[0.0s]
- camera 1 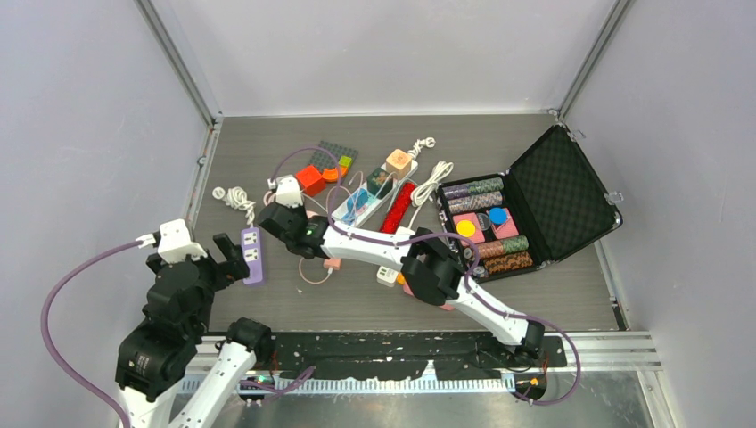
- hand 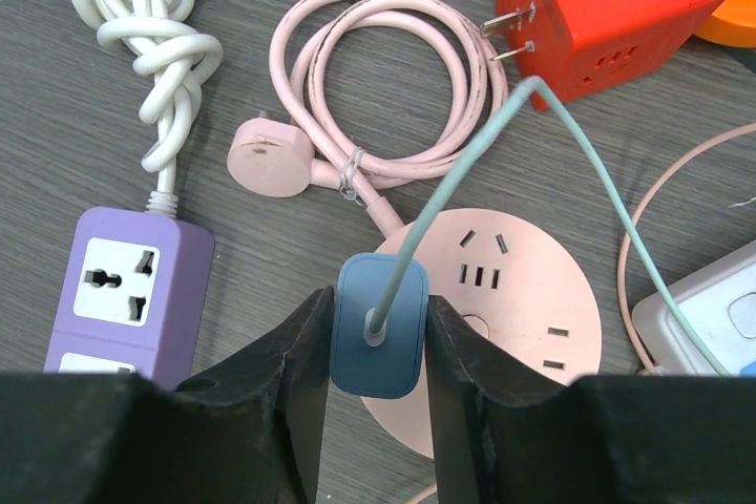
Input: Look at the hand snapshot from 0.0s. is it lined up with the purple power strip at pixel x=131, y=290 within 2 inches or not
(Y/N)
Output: N
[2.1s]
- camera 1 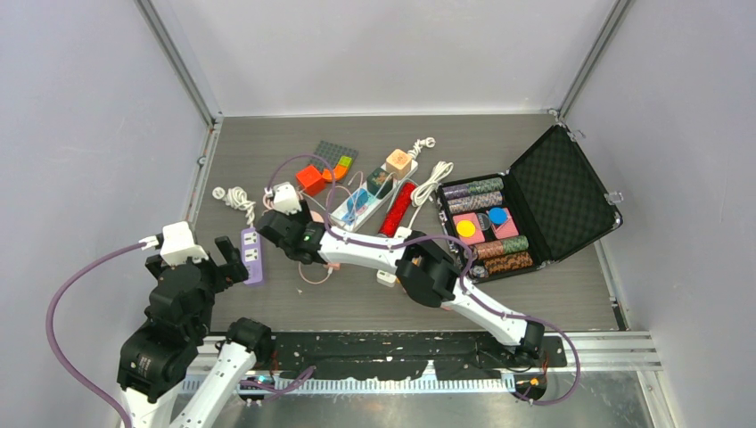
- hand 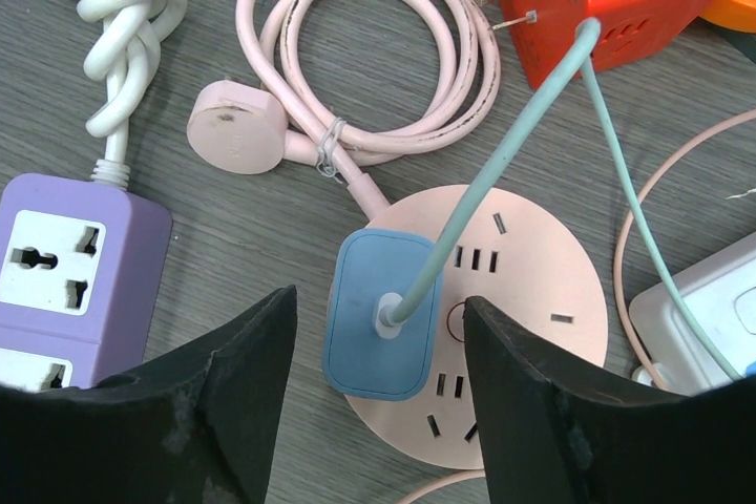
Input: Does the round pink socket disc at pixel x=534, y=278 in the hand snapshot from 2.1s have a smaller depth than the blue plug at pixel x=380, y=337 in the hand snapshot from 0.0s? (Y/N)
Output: N
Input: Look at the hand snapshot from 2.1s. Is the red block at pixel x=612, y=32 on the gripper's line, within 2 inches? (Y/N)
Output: N
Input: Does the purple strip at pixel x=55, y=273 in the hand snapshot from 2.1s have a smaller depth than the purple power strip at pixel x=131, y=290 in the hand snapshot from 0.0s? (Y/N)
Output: Y
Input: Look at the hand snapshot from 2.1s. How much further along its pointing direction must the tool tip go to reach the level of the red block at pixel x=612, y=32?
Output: 3.4 inches
